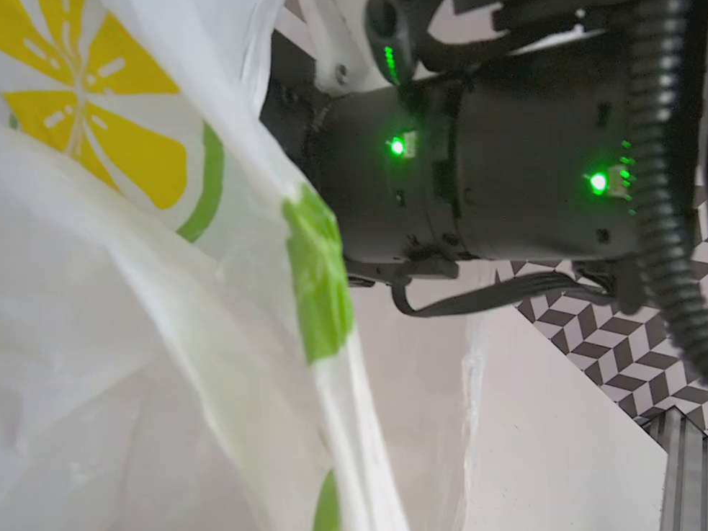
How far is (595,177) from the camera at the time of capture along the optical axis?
10.7 cm

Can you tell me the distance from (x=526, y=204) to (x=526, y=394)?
31.9 cm

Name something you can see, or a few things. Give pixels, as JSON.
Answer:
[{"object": "film", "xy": [0, 341]}]

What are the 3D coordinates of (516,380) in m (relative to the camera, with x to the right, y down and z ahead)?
(0.140, 0.093, 0.401)

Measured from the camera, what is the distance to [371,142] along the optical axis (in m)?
0.138

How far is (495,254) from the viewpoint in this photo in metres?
0.129

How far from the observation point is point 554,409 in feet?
1.309

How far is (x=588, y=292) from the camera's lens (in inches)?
5.21

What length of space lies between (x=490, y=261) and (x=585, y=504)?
0.294 m

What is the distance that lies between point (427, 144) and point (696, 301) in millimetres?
70

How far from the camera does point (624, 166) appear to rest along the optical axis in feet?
0.341

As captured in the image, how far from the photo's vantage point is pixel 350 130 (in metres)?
0.142

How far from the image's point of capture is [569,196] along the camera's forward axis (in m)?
0.111

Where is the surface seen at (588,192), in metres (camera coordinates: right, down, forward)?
(0.051, -0.014, 0.109)
